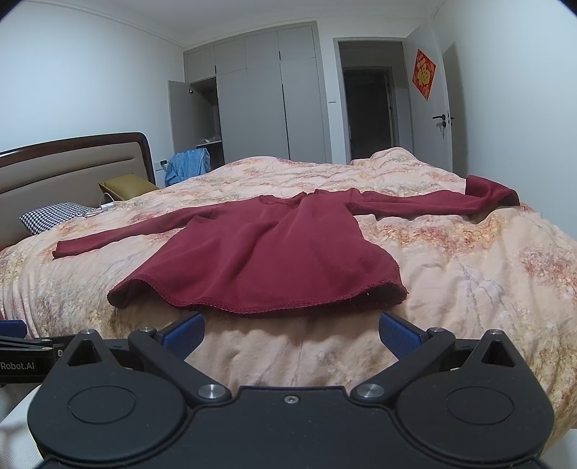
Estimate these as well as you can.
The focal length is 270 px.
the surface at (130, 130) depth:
217.6 cm
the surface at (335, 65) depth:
259.0 cm
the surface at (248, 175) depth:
166.8 cm
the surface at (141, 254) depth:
44.2 cm
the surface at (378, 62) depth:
334.3 cm
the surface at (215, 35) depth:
264.1 cm
